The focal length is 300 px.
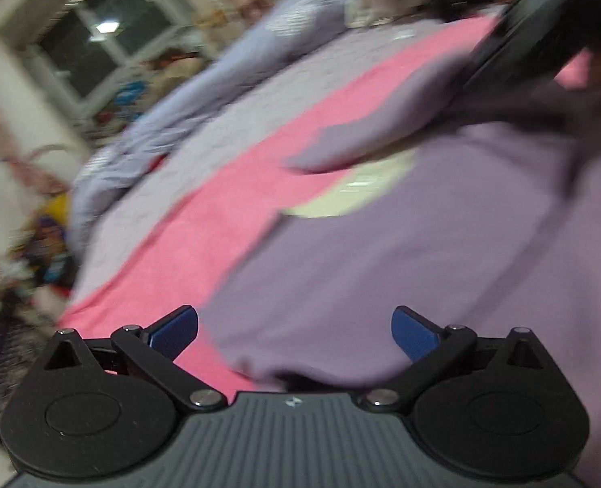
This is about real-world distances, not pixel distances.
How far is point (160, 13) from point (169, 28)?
234 mm

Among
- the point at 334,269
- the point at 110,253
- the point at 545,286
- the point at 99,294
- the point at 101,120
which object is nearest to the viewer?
the point at 545,286

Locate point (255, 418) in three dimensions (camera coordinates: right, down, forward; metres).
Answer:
(-0.009, 0.036, 0.055)

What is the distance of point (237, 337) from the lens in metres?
0.207

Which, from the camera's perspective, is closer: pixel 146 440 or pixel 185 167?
pixel 146 440

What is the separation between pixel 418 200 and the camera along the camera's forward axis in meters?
0.206

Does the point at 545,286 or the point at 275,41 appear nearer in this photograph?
the point at 545,286

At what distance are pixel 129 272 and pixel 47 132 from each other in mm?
2267

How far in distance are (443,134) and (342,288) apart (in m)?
0.171

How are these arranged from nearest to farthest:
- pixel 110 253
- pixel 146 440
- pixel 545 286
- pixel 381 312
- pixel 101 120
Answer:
pixel 146 440, pixel 545 286, pixel 381 312, pixel 110 253, pixel 101 120

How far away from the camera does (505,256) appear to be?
0.459 ft

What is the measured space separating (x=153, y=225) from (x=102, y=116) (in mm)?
2656

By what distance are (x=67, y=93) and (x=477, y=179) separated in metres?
3.364

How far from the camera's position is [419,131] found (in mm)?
265

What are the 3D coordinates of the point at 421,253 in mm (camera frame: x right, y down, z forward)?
(74, 6, 175)

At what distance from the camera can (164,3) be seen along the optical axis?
205.3cm

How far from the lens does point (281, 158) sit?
0.401m

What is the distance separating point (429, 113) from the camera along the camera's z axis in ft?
0.786

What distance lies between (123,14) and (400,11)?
2.874m

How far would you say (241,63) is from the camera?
0.867 m

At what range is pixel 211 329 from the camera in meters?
0.230

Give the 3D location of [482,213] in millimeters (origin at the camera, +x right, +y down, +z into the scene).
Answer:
(115, -19, 167)

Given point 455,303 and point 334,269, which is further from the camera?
point 334,269
